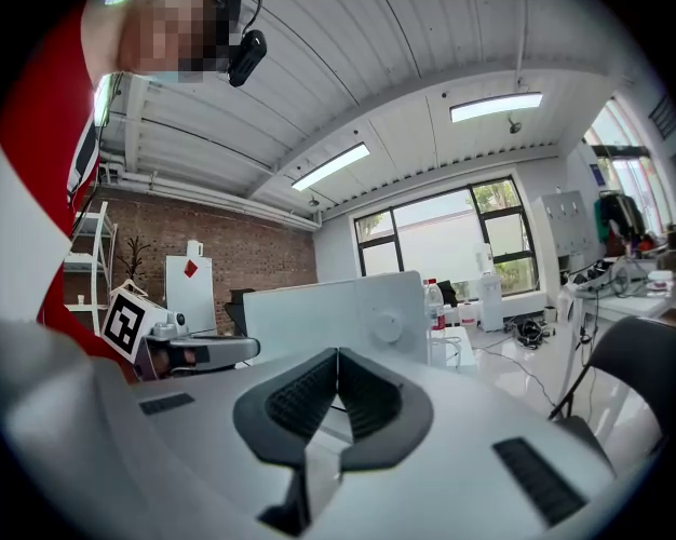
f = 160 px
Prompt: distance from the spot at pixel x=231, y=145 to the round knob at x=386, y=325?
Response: 2.48 metres

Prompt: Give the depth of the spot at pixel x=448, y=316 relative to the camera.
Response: 2.28 metres

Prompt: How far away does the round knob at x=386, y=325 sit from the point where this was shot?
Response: 0.21 metres

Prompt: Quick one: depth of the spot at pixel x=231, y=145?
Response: 1.51 metres

